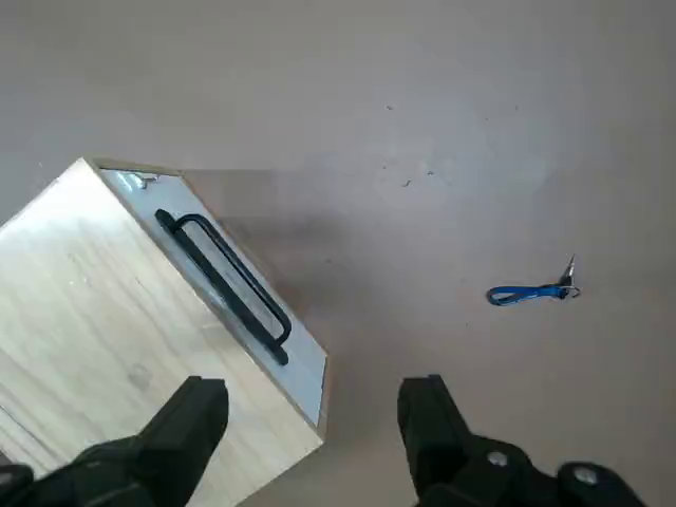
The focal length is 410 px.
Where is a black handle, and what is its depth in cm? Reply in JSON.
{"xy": [172, 226], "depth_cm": 41.2}
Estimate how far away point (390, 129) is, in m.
0.550
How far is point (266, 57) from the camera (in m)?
0.541
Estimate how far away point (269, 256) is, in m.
0.581
